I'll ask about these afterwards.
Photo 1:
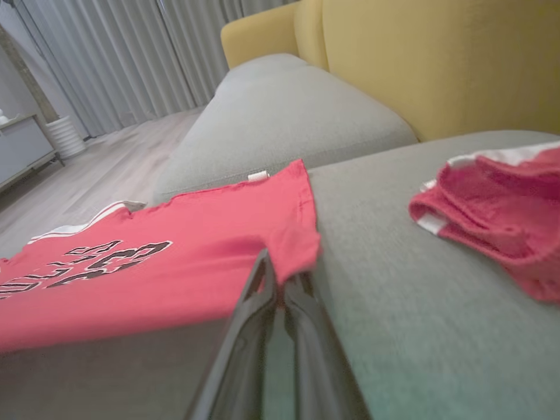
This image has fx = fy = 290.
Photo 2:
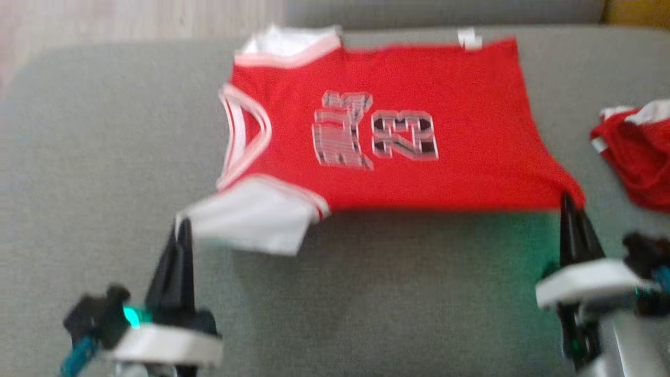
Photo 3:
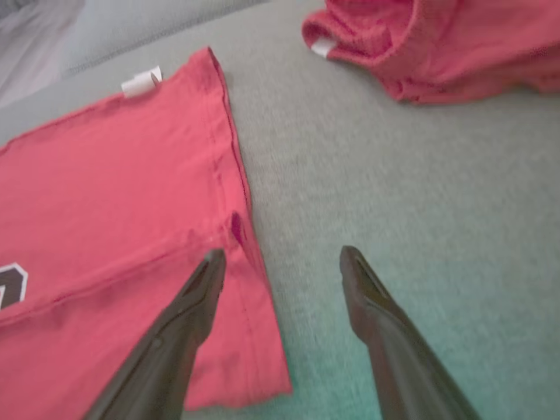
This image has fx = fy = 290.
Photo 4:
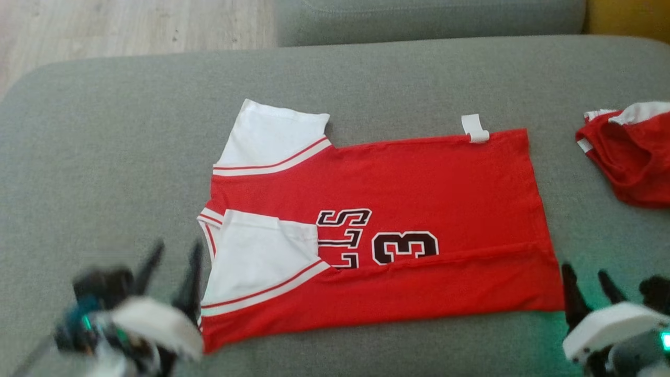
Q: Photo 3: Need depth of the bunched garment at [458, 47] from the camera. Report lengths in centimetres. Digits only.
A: 16.6
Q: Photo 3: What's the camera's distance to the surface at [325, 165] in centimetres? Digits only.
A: 16.8
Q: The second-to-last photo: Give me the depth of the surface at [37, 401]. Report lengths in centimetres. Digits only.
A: 12.8
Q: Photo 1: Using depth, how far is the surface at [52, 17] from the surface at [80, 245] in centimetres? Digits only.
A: 406.9
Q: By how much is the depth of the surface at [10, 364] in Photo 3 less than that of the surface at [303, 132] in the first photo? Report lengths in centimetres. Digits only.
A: 44.2
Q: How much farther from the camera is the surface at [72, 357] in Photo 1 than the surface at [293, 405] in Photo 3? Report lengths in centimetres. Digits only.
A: 7.3
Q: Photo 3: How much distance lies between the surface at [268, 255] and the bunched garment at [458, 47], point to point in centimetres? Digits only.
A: 15.8
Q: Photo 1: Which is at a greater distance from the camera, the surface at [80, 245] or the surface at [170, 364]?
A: surface at [80, 245]
